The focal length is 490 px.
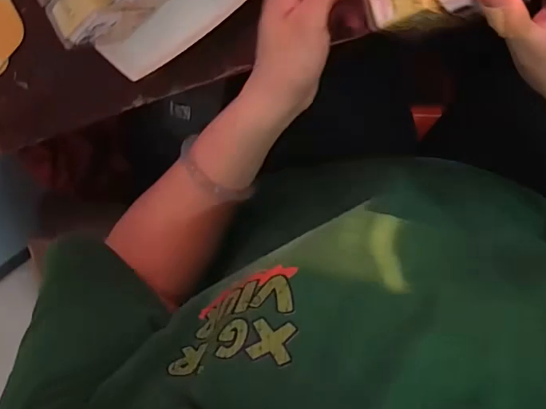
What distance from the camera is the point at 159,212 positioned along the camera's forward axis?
0.378 metres

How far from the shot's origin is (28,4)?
0.466m

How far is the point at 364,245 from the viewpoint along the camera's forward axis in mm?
282

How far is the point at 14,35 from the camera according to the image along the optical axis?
0.482 meters

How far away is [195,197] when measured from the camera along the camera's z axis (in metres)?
0.372

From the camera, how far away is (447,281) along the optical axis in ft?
0.854

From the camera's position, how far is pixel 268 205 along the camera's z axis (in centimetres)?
40.8

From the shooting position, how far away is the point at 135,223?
1.257 ft

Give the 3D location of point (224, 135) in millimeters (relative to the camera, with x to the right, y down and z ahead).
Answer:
(-35, -49, 351)

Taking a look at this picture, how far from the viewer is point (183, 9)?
1.433 feet
